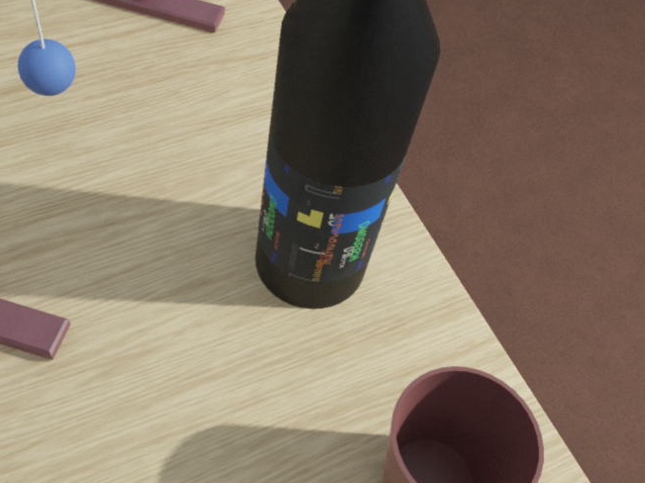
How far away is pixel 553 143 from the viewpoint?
1.669 m

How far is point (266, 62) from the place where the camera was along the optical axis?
73.7 cm

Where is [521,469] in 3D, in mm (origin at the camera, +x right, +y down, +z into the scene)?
(119, 137, 479)

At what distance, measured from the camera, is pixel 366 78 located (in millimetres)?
403

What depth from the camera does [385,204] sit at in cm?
52.0

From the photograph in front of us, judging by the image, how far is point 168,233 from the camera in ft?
2.037

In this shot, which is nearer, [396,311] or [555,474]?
[555,474]

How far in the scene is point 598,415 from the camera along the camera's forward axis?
1341 millimetres

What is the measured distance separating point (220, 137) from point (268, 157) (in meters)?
0.189

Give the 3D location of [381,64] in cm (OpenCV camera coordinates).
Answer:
(3.0, -8.9, 40.1)

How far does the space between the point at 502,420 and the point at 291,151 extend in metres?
0.213

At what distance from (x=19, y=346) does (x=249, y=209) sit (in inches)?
8.20

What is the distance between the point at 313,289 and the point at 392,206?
0.128 metres

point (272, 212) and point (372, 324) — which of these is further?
point (372, 324)

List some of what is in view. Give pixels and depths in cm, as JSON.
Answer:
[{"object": "ball", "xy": [47, 67], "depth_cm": 57.3}]

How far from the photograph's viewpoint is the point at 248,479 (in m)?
0.524

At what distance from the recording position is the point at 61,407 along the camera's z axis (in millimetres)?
533
